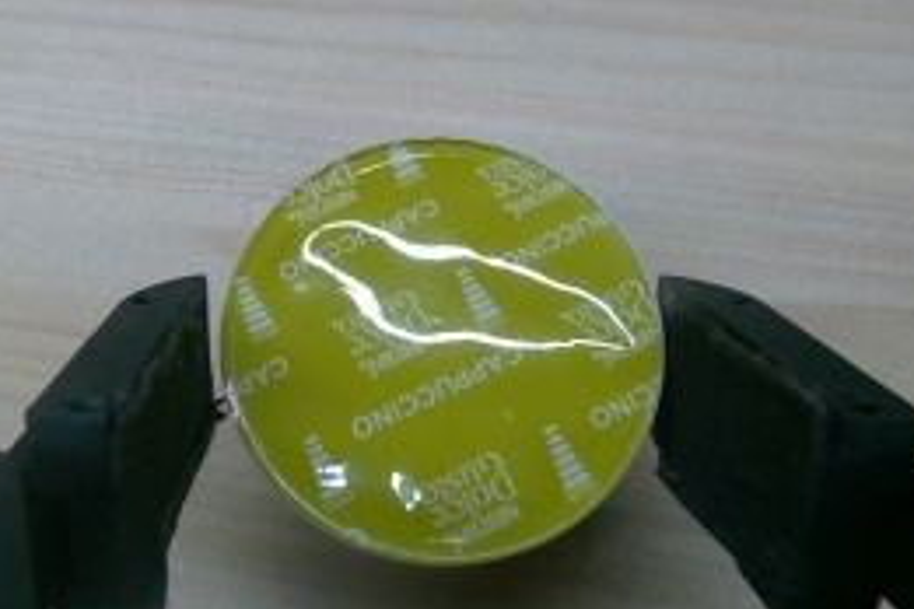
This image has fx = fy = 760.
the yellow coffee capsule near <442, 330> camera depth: 8 centimeters
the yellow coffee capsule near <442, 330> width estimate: 5 centimeters
